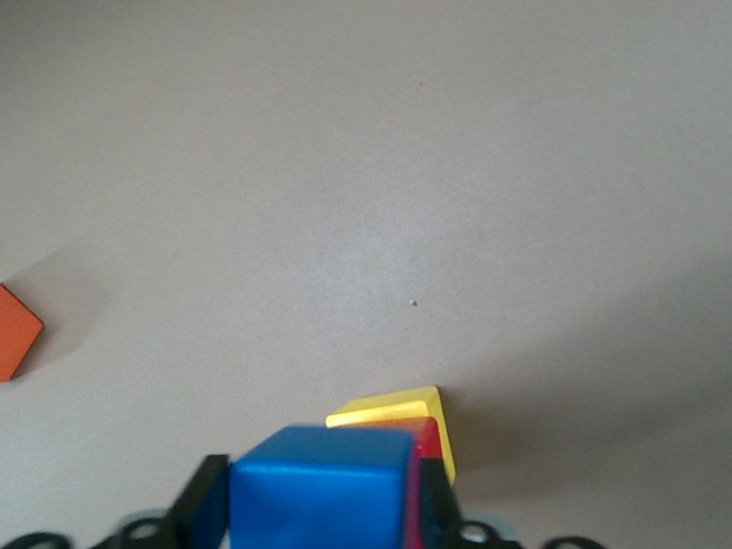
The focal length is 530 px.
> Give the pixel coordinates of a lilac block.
No lilac block in view.
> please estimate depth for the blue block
~13.4 cm.
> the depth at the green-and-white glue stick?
Not in this picture.
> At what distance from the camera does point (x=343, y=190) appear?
~30.3 cm.
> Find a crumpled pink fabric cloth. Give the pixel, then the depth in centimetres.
No crumpled pink fabric cloth in this image.
